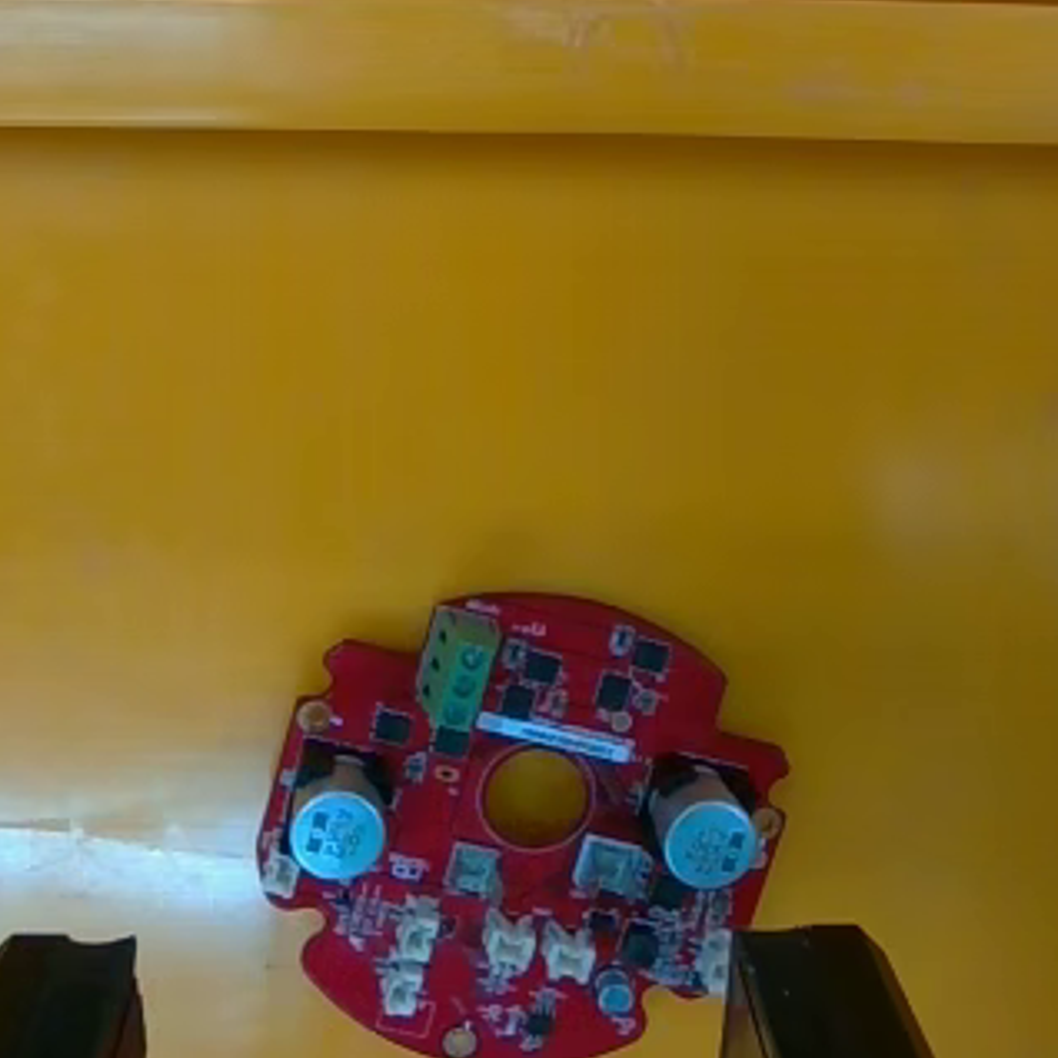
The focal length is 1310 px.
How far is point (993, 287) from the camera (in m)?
0.21
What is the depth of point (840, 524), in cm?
22.7
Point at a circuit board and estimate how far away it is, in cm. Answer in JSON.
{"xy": [517, 833], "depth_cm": 23.7}
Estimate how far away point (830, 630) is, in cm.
23.3
